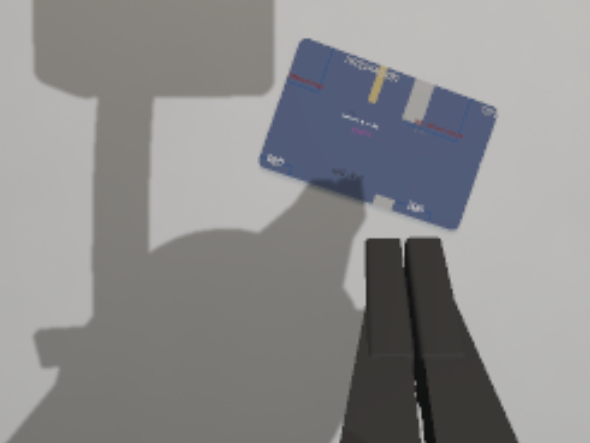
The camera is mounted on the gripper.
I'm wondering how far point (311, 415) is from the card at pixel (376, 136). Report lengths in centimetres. Straight line: 11.7cm.
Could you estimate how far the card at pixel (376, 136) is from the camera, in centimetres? Roughly 19.0cm.
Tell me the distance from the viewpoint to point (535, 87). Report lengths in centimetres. That's 18.4cm.
